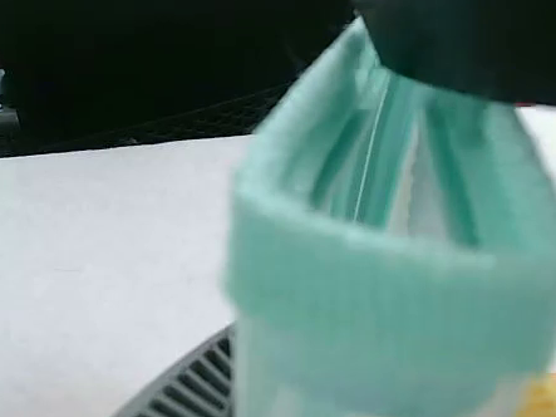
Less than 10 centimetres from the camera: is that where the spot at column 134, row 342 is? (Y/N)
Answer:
N
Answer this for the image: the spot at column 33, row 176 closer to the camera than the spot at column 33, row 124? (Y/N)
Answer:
Y
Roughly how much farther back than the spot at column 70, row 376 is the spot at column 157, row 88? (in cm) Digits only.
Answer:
36.5
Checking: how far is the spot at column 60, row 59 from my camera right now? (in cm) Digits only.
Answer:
63.7
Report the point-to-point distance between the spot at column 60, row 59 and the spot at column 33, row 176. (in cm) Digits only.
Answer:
21.2
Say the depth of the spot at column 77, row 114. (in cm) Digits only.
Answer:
69.8
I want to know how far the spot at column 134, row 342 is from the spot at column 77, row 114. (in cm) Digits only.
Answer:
43.9
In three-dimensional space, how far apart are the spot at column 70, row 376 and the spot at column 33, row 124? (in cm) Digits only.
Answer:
49.6
